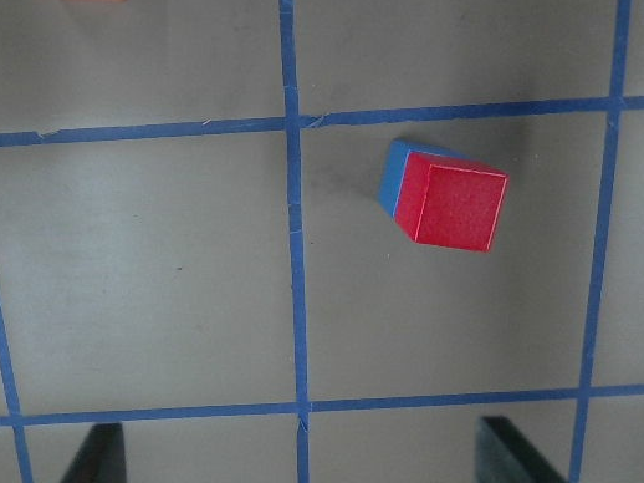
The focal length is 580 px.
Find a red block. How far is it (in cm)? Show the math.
Pixel: (451, 196)
Opposite edges: (401, 192), (498, 212)
Size in the image = sqrt((498 - 401)**2 + (212 - 192)**2) = 99 px
Real size ~ 6.0 cm
Distance from the camera = focal length * real size / size in the image = 580 * 6.0 / 99 = 35.2 cm
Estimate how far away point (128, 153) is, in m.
0.434
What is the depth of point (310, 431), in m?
0.497
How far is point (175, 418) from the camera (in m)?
0.495
